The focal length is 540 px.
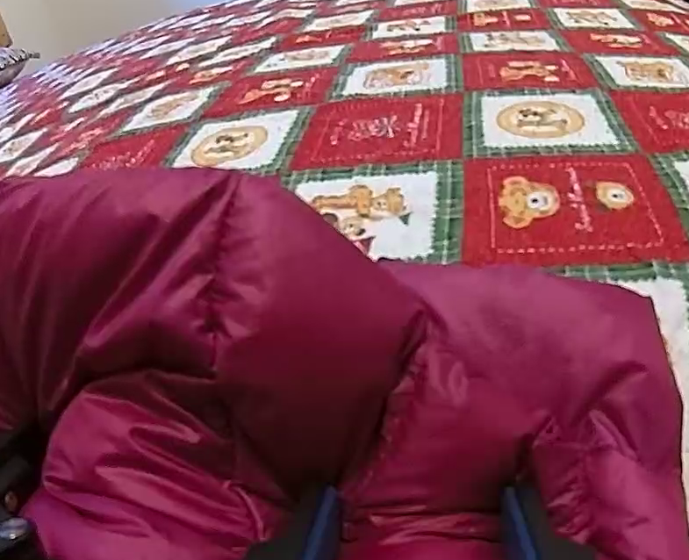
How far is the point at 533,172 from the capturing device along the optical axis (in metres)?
0.25

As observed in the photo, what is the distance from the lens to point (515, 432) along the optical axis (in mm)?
112

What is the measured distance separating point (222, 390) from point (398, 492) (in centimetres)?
4.6

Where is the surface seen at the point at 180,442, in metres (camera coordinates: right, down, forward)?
(-0.040, 0.038, 0.121)

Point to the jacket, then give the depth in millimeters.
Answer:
[218,328], 120 millimeters

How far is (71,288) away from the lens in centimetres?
13.3

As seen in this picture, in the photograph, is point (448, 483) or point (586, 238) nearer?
point (448, 483)

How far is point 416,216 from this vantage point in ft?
0.77

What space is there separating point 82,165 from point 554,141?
0.34 m

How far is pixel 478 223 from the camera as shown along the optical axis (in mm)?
223

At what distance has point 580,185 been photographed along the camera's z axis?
23.3cm

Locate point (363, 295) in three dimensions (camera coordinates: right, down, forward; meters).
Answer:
(0.004, 0.004, 0.124)

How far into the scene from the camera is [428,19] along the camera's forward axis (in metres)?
0.52

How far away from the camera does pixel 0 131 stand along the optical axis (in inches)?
23.72

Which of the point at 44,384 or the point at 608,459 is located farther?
the point at 44,384

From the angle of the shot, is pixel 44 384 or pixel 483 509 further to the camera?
pixel 44 384

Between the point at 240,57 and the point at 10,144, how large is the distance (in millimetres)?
289

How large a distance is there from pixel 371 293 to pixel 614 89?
0.953 ft
